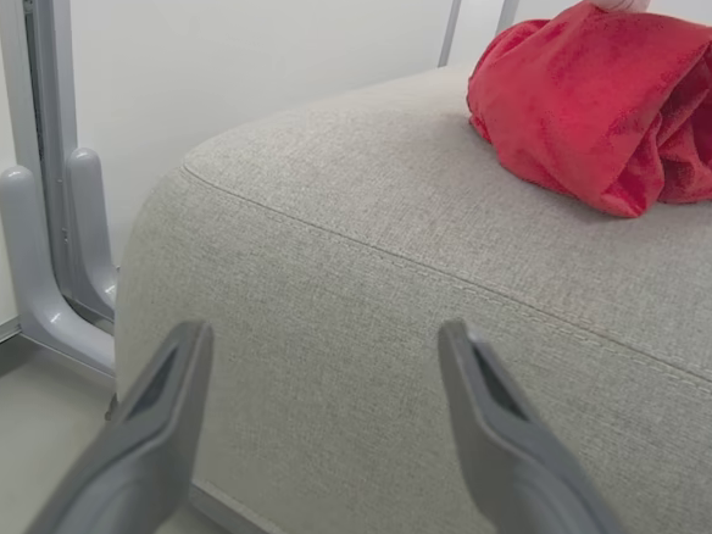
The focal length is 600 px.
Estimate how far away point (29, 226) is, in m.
0.60
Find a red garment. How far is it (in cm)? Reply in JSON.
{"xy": [629, 113], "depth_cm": 29.0}
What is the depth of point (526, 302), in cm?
28.7
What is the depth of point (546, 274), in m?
0.29
